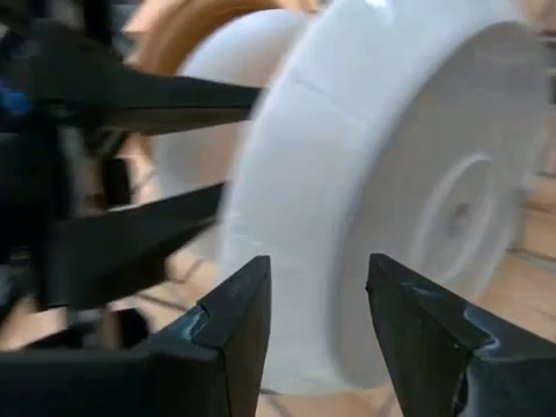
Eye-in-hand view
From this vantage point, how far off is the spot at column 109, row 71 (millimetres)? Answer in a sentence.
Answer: The camera sees the spot at column 109, row 71 at a depth of 131 mm.
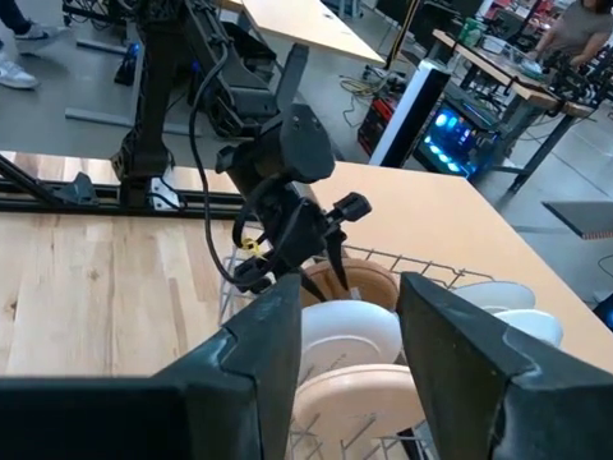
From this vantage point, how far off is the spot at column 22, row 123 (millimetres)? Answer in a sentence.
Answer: The camera sees the spot at column 22, row 123 at a depth of 2089 mm.
